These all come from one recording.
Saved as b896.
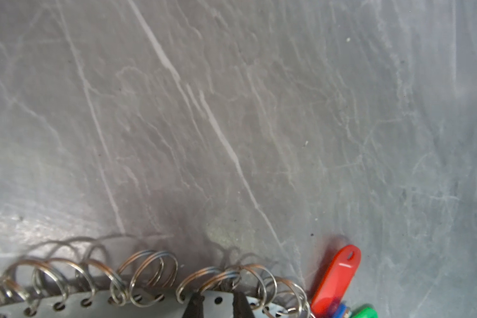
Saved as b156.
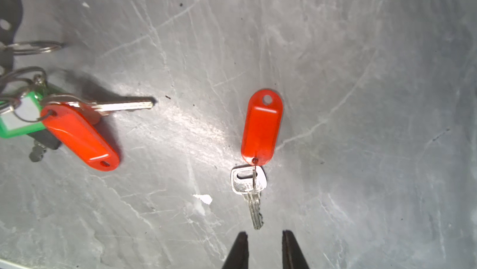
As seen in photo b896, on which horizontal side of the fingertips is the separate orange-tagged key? right
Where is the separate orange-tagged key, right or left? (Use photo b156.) left
